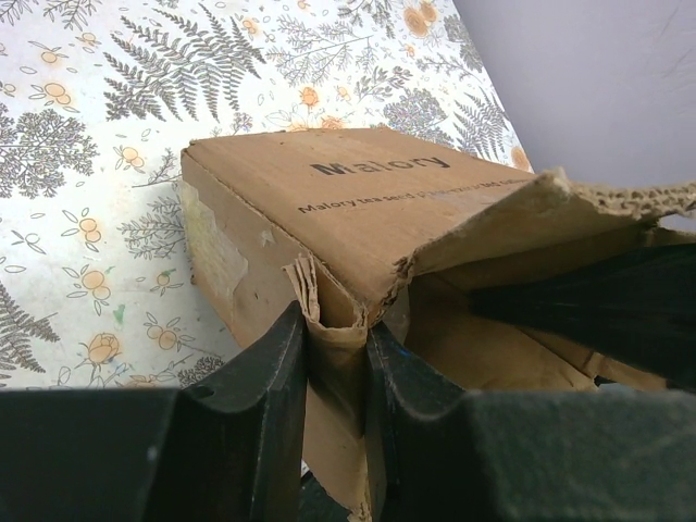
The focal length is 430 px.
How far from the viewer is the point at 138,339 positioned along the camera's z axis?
0.28 meters

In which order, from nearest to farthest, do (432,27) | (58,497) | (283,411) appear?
1. (58,497)
2. (283,411)
3. (432,27)

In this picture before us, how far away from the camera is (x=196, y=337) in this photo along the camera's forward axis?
0.30 m

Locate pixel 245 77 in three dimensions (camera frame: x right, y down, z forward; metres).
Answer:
(-0.083, -0.165, 0.374)

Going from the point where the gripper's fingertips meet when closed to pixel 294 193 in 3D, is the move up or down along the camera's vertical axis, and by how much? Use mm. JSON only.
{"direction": "up", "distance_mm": 47}

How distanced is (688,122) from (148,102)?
0.61 metres

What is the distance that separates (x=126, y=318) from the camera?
27.8cm

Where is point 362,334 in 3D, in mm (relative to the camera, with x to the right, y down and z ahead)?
(6, 19, 114)

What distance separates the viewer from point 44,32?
0.29 m

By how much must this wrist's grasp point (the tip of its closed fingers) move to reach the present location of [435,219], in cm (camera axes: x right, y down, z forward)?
(3.7, -3.5, 0.8)

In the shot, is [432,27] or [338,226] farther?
[432,27]

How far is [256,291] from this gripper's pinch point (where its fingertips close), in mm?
53

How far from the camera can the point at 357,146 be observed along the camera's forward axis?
0.849ft

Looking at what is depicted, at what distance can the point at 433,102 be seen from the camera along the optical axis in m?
0.52

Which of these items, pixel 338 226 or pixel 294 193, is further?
pixel 294 193

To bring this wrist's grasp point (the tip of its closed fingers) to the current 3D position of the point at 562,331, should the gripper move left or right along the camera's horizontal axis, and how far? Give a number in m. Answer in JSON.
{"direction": "right", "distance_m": 0.081}

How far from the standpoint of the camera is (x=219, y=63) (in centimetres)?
36.1

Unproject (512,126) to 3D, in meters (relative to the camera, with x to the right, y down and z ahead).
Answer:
(0.272, -0.217, 0.665)

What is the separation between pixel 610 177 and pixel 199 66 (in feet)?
1.86

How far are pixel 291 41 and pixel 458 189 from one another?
0.30m

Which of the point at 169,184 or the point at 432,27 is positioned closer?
the point at 169,184

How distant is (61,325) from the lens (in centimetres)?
25.6

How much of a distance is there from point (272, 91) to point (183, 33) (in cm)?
8.5

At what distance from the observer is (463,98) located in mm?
565

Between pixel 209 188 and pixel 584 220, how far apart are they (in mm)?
170

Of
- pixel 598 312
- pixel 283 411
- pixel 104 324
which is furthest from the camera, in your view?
pixel 104 324

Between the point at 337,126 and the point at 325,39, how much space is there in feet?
0.33
